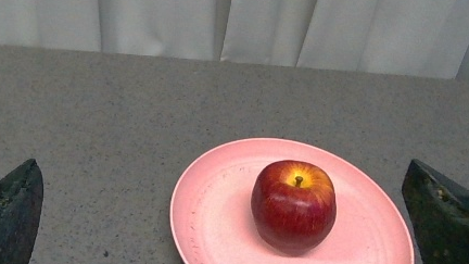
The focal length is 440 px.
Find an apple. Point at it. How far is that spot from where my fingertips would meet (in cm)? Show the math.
Where the fingertips would meet: at (222, 173), depth ≈ 10.2 cm
Apple: at (293, 196), depth ≈ 37.6 cm
Forward = object depth − fingertip depth = 37.6 − 10.2 = 27.4 cm
Right of the fingertips ≈ 9.0 cm
Down from the fingertips ≈ 7.0 cm
Total distance = √(forward² + right² + down²) = √(27.4² + 9.0² + 7.0²) = 29.7 cm
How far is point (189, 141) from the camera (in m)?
0.547
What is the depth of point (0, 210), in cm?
7.9
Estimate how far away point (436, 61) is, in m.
0.709
